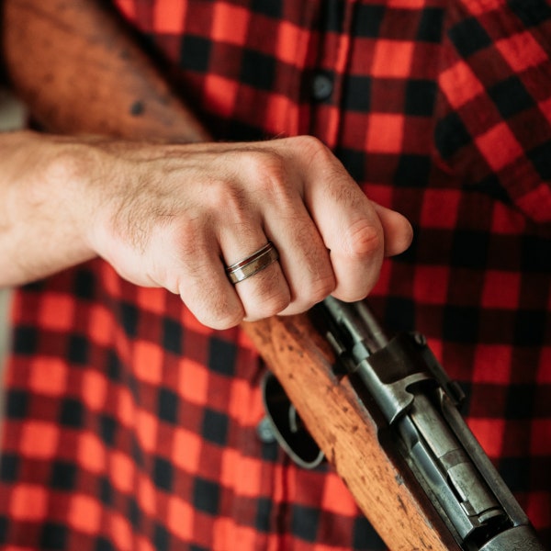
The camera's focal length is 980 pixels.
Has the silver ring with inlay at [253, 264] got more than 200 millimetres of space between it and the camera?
yes
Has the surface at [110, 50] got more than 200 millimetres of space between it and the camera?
yes
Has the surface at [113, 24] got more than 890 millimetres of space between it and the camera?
no
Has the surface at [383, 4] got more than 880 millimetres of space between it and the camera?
no
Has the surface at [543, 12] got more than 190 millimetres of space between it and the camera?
yes
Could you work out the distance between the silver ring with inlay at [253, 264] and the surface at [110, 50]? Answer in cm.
~17.5 centimetres
